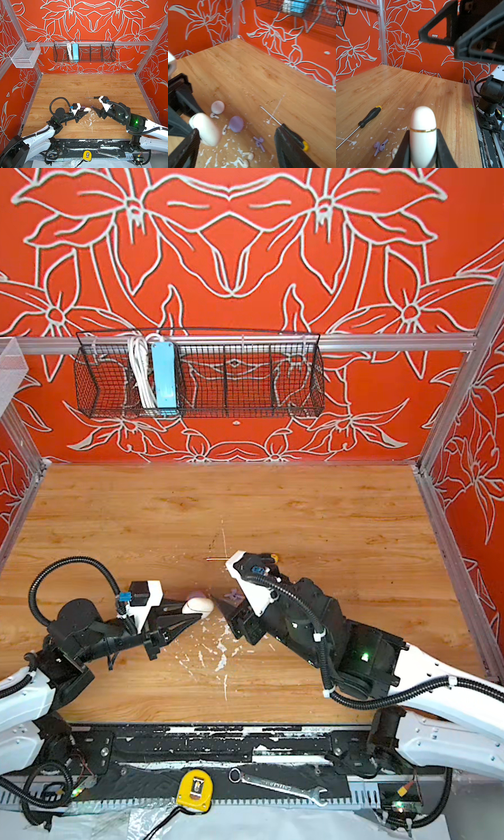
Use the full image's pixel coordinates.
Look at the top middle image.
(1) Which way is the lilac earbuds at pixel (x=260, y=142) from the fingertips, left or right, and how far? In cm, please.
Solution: right by 7.4 cm
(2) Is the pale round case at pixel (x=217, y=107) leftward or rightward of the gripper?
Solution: left
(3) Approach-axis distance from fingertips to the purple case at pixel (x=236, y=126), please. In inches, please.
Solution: about 6.9 in
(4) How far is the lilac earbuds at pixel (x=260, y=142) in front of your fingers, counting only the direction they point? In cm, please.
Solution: about 14.2 cm
